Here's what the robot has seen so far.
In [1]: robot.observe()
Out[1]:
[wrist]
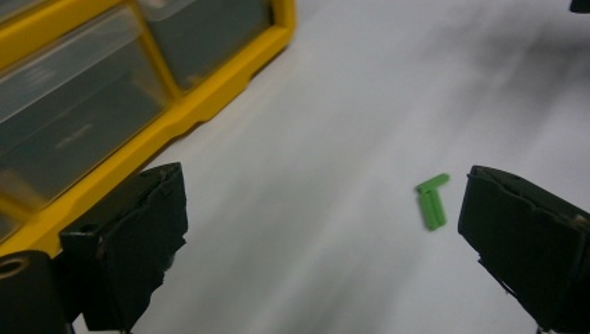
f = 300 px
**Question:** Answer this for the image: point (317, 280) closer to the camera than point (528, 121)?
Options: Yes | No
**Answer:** Yes

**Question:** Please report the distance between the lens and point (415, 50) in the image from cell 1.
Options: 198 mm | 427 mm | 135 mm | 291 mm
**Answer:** 291 mm

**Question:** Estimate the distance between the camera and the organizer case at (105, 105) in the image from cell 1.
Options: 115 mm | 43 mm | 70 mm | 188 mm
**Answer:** 188 mm

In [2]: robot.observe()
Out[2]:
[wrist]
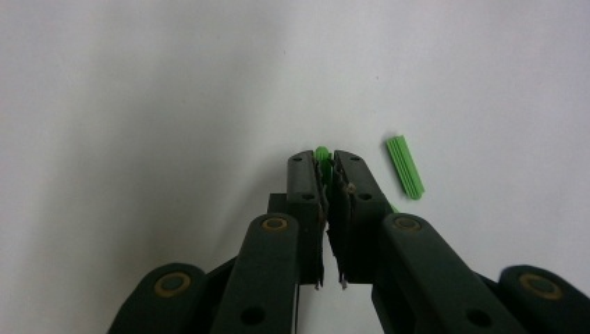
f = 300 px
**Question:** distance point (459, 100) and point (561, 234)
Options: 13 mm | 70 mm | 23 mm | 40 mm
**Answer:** 70 mm

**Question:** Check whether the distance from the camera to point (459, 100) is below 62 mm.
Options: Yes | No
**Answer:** No

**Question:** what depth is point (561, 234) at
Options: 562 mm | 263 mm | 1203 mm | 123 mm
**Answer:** 123 mm

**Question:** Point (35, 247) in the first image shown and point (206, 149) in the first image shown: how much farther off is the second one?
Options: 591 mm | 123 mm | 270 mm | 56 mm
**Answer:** 56 mm

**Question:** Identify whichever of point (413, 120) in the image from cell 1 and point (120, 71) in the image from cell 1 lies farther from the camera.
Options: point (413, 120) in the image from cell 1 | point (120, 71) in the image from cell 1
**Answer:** point (413, 120) in the image from cell 1

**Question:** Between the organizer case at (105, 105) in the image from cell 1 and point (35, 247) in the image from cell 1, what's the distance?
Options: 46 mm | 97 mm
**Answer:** 97 mm

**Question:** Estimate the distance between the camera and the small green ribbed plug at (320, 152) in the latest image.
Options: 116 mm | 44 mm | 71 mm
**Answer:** 116 mm

